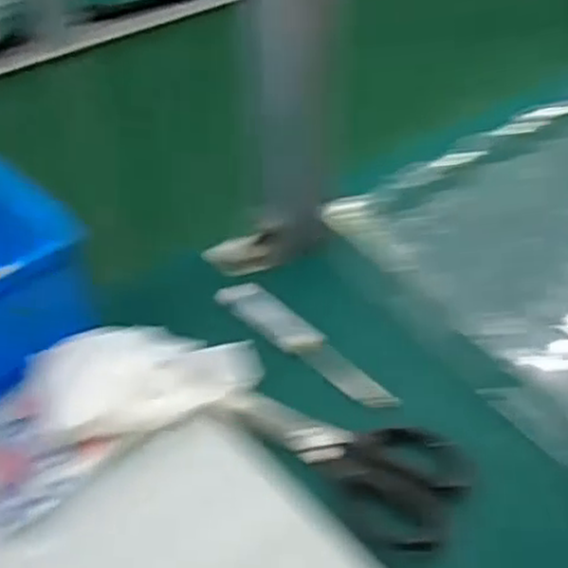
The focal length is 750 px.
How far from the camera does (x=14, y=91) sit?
0.82 m

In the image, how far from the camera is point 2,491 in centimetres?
38.2

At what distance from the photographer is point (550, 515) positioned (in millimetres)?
401

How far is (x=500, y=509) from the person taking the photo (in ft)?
1.32

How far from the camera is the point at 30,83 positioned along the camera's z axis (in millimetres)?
824

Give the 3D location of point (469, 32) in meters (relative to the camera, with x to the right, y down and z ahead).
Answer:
(0.242, -0.329, 0.988)

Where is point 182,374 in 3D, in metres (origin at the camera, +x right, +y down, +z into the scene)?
(-0.060, 0.054, 0.445)

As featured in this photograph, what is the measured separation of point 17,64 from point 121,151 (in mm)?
157

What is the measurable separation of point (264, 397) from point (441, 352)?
110 mm

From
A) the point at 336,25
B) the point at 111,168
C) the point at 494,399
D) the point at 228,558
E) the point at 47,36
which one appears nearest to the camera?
the point at 228,558

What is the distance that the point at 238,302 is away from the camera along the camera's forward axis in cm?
49.1

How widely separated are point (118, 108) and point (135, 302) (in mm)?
237

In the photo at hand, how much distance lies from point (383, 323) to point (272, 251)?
0.10 metres

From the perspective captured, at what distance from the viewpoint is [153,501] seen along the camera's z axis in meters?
0.40

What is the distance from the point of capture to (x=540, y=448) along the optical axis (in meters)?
0.42

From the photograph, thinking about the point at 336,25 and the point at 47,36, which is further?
the point at 336,25

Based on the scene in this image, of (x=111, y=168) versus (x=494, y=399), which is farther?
(x=111, y=168)

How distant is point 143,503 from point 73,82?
1.921 feet

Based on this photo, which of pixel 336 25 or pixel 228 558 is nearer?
pixel 228 558

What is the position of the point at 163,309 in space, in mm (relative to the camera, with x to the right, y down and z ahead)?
(-153, 32, 946)

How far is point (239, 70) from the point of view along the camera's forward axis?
0.99 meters

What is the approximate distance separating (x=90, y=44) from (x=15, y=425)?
55.3cm

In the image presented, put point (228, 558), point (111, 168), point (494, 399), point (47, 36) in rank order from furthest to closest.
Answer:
point (111, 168) → point (47, 36) → point (494, 399) → point (228, 558)
